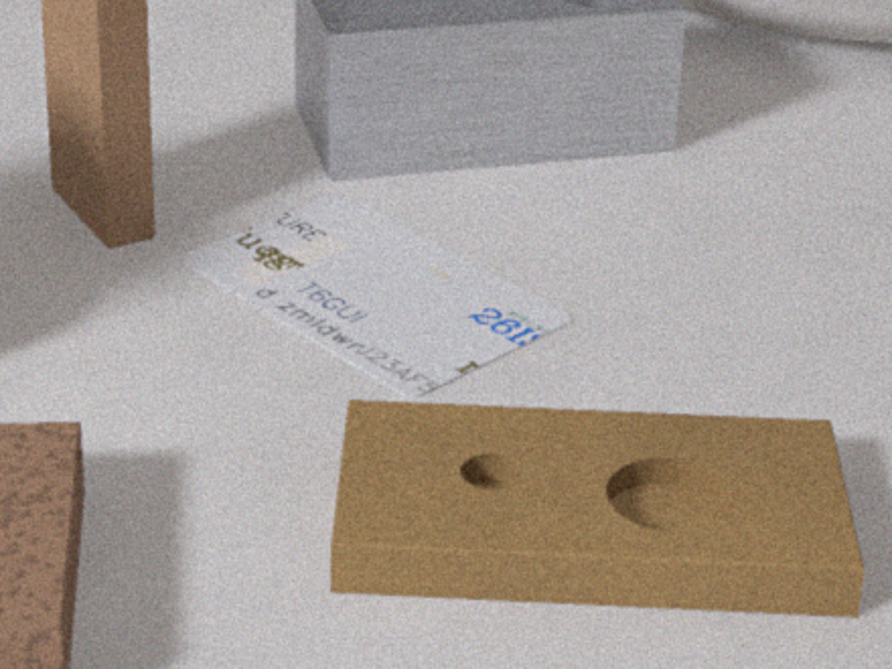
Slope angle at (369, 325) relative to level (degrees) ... 0
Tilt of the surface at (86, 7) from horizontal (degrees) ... 90
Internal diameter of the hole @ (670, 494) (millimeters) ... 26
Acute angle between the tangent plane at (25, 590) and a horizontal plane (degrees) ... 0
